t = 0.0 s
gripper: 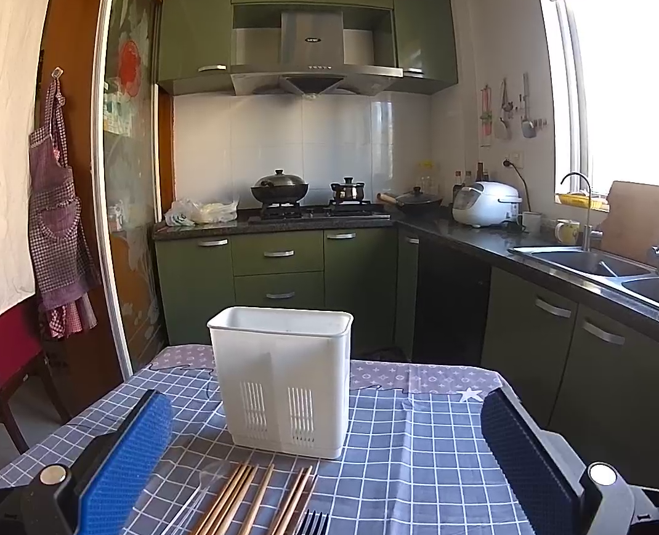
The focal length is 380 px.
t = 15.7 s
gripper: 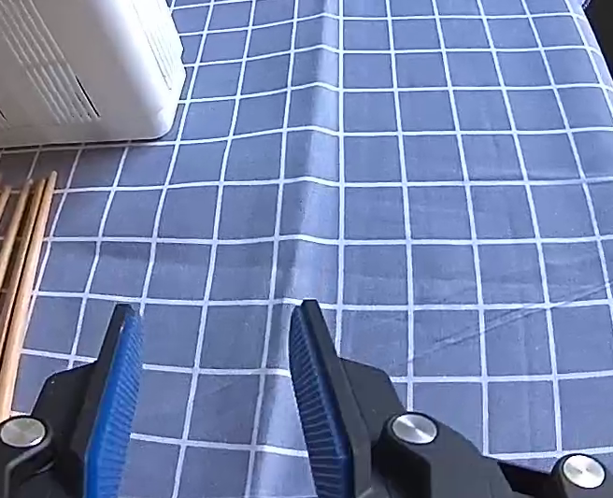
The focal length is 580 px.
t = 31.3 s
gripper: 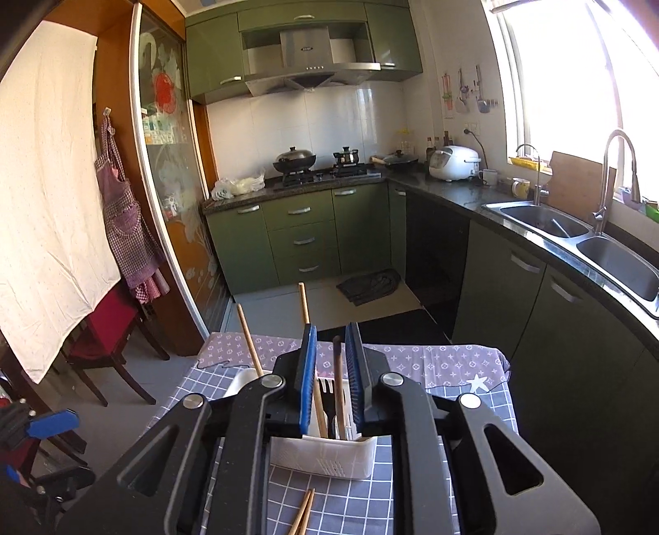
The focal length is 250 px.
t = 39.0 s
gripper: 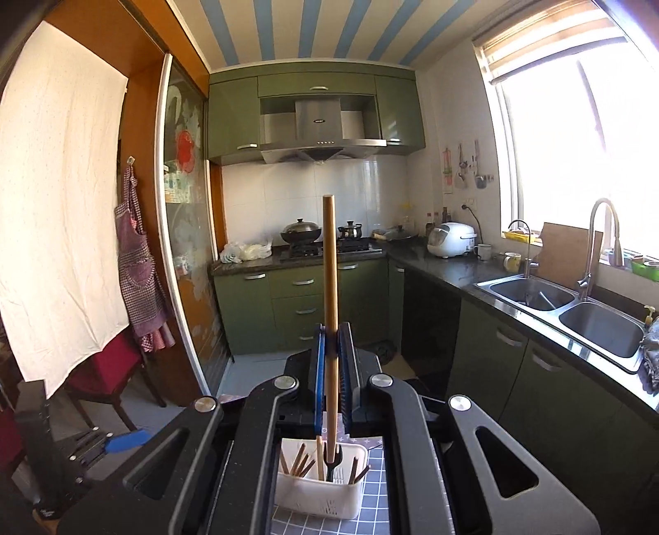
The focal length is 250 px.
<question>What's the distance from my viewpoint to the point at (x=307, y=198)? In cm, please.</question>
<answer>The z-distance from the camera to the point at (x=307, y=198) is 214.3 cm.</answer>
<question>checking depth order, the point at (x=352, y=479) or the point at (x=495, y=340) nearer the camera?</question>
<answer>Comparing how far the point at (x=352, y=479) and the point at (x=495, y=340) are from the camera, the nearer is the point at (x=352, y=479).</answer>
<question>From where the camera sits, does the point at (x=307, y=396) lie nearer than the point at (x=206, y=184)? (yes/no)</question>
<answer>yes</answer>
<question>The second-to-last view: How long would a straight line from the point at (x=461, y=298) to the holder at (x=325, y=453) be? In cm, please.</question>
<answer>The distance from the point at (x=461, y=298) to the holder at (x=325, y=453) is 104.4 cm.</answer>
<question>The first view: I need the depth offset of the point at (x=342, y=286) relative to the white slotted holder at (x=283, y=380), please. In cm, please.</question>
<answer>Along the optical axis, the point at (x=342, y=286) lies beyond the white slotted holder at (x=283, y=380) by 163.4 cm.</answer>
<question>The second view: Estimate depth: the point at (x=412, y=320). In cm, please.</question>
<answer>The image puts the point at (x=412, y=320) at a depth of 20.3 cm.</answer>
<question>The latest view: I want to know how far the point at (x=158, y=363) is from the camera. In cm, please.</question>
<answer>In camera coordinates, the point at (x=158, y=363) has a depth of 124.4 cm.</answer>
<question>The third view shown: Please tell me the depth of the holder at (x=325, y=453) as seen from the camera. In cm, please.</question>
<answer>From where the picture was taken, the holder at (x=325, y=453) is about 18.0 cm away.</answer>
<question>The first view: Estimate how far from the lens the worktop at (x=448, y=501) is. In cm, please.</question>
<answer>From where the picture was taken, the worktop at (x=448, y=501) is about 30.7 cm away.</answer>
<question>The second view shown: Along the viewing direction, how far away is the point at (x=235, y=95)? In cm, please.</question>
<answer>The point at (x=235, y=95) appears at a camera distance of 27.1 cm.</answer>
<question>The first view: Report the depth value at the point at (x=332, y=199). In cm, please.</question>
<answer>The range from the camera to the point at (x=332, y=199) is 219.2 cm.</answer>
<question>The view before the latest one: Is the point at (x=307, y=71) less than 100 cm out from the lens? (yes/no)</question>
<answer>no</answer>
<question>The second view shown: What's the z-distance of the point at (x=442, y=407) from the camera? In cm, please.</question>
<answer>Judging by eye, the point at (x=442, y=407) is 18.5 cm from the camera.</answer>
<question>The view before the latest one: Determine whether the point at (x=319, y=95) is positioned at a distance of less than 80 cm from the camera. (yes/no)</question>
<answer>no</answer>
